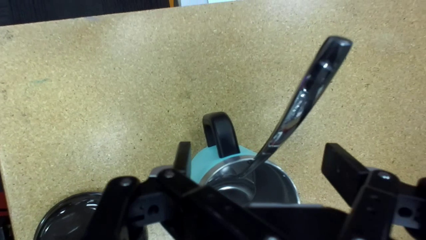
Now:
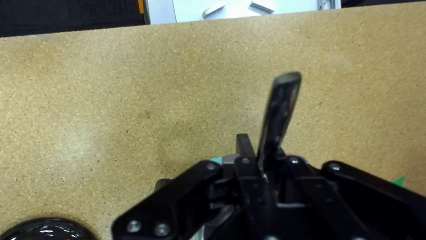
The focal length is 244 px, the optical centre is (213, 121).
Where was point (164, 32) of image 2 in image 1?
[204, 12]
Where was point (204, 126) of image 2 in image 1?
[244, 108]
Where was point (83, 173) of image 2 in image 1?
[126, 151]
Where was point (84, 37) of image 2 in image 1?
[128, 19]
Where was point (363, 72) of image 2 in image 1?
[416, 51]
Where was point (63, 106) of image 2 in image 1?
[108, 85]
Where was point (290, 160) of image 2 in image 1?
on the gripper
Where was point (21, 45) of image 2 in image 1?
[72, 27]
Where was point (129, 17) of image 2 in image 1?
hidden
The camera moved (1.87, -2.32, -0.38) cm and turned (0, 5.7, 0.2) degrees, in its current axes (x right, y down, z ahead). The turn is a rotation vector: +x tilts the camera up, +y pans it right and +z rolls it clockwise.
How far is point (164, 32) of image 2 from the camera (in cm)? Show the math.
Match in image 1: (204, 12)
Lens distortion: small
Corrected for the turn = (204, 12) rotated by (0, -5.7, -0.2) degrees = (179, 11)
Parallax in y = 11 - 32 = -21 px
Pixels from centre = 11 - 121 = -110 px
Depth = (focal length · move down - pixels from centre · move ahead) / parallax = (244 · (-2.32) - (-110) · (-0.38)) / (-21) = (-566.08 - 41.8) / (-21) = -607.88 / (-21) = 28.9 cm
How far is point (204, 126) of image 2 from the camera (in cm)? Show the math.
Match in image 1: (244, 108)
Lens distortion: small
Corrected for the turn = (244, 108) rotated by (0, -5.7, -0.2) degrees = (220, 108)
Parallax in y = 108 - 126 = -18 px
Pixels from centre = 108 - 121 = -13 px
Depth = (focal length · move down - pixels from centre · move ahead) / parallax = (244 · (-2.32) - (-13) · (-0.38)) / (-18) = (-566.08 - 4.94) / (-18) = -571.02 / (-18) = 31.7 cm
